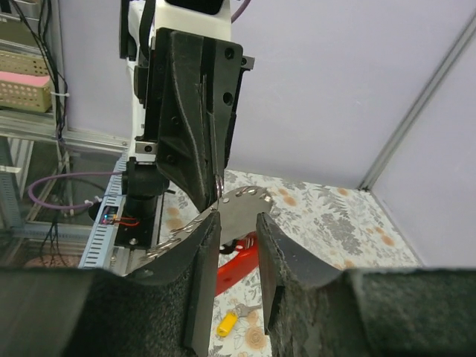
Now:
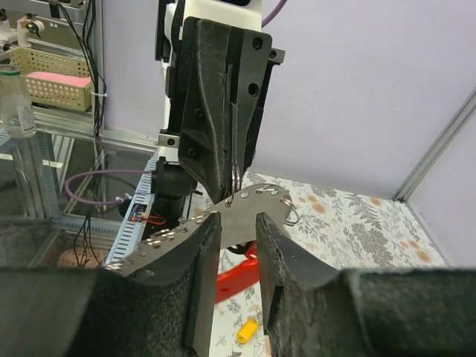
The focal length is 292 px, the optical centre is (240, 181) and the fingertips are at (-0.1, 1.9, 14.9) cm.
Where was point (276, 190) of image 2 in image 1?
[254, 191]
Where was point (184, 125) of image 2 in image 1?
[161, 133]
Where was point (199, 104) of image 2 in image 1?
[176, 113]
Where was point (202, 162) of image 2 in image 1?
[181, 168]
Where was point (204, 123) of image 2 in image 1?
[182, 132]
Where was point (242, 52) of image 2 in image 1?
[215, 62]
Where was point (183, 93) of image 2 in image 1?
[158, 102]
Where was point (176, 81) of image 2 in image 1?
[150, 90]
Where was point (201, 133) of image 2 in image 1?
[179, 141]
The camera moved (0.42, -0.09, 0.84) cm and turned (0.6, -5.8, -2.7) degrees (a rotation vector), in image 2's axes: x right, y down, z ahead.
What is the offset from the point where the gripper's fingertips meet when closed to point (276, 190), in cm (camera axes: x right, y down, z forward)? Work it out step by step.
In image 1: (254, 191)
Lens distortion: small
Without the rotation = (254, 191) rotated by (-0.6, 5.8, 2.7) degrees = (283, 196)
Disparity in x = 283 - 276 = 7 px, too small to triangulate
Estimated depth ≈ 15.7 cm
Right of the camera = (x - centre x) × depth / focal length = (276 - 240) × 15.7 / 292 = 1.9 cm
Down from the camera = (y - centre y) × depth / focal length = (190 - 181) × 15.7 / 292 = 0.5 cm
Offset = (right, down, depth) - fingertips = (1.9, 0.5, 15.7) - (-0.1, 1.9, 14.9) = (2.0, -1.4, 0.8) cm
Would the fingertips close on that exact spot? no
